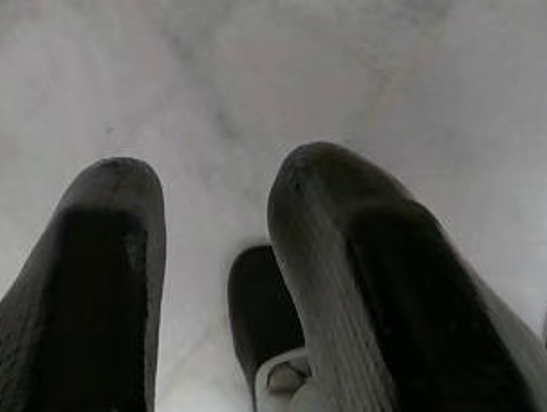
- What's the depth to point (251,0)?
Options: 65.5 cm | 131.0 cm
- 65.5 cm
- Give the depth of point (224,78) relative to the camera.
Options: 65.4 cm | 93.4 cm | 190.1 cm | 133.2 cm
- 65.4 cm
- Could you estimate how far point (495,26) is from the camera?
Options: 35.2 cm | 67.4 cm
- 67.4 cm
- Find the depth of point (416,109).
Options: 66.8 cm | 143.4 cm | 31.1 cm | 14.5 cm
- 66.8 cm
